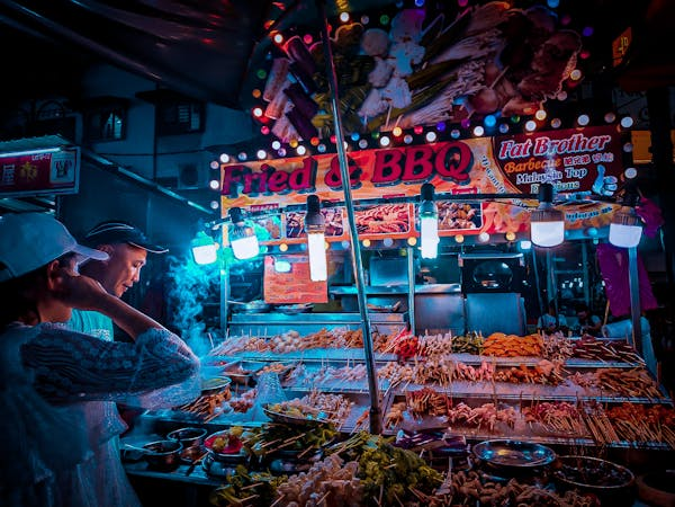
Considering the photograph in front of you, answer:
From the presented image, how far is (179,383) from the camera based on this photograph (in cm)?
217

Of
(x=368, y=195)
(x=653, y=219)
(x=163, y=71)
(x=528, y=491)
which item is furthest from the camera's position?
(x=368, y=195)

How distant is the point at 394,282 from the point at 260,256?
3.15 meters

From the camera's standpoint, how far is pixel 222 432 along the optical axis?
452 cm

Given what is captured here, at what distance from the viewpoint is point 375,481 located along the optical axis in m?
2.83

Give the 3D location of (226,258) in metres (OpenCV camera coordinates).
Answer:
(-2.17, 0.10, 8.00)

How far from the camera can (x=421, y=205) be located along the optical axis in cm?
457

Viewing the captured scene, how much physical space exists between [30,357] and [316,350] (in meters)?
4.83

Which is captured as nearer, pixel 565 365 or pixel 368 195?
pixel 565 365

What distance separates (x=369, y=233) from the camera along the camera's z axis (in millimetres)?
7574

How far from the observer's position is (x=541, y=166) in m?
6.80

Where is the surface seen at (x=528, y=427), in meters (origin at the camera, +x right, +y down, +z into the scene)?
(1.96, 1.79, 4.21)

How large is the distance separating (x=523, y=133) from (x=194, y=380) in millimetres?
6621

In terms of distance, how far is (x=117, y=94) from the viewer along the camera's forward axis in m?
15.8

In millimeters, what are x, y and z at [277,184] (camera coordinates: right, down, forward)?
(-1218, -1401, 8273)

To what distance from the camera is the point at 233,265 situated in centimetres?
1343

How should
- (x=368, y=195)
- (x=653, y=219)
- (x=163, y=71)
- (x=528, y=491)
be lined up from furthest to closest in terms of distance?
(x=368, y=195)
(x=653, y=219)
(x=163, y=71)
(x=528, y=491)

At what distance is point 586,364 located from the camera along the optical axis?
516cm

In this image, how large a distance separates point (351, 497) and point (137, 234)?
7.55 ft

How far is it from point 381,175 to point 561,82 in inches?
133

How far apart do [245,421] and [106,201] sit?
7.72 meters

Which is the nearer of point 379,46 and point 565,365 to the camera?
point 565,365

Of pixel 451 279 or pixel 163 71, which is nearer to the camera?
pixel 163 71
